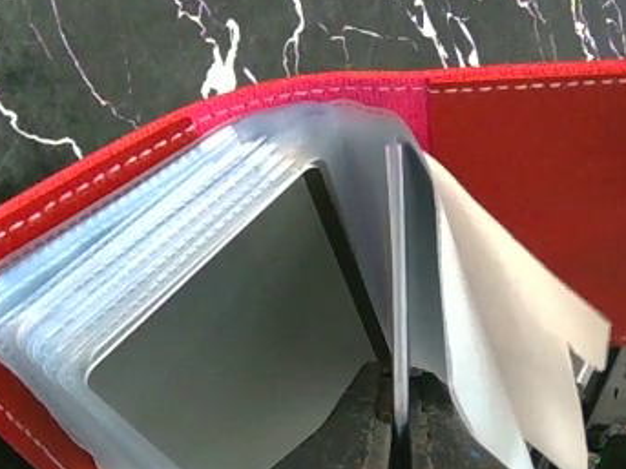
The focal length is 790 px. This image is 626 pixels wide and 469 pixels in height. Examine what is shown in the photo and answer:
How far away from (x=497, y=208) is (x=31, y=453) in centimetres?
10.1

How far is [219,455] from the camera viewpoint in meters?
0.15

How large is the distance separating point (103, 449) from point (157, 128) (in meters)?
0.06

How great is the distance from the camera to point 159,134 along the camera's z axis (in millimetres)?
139

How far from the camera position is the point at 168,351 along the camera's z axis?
134mm

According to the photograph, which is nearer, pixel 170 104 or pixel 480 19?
pixel 170 104

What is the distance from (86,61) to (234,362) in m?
0.07

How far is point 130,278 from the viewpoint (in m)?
0.13

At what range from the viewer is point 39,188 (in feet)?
0.44

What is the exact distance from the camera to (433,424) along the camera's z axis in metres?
0.11

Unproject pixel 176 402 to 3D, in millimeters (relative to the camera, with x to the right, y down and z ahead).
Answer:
(-23, 29, 140)

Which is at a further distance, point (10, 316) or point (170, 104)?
point (170, 104)

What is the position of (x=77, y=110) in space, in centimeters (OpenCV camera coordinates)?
(-4.9, -2.6, 17.6)

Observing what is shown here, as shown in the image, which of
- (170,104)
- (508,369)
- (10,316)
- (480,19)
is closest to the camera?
(10,316)

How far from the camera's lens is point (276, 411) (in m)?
0.16

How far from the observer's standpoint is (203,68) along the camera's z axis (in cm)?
20.2

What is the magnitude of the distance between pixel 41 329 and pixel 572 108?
0.10 meters

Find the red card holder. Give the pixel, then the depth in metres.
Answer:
(584, 174), 0.143 metres
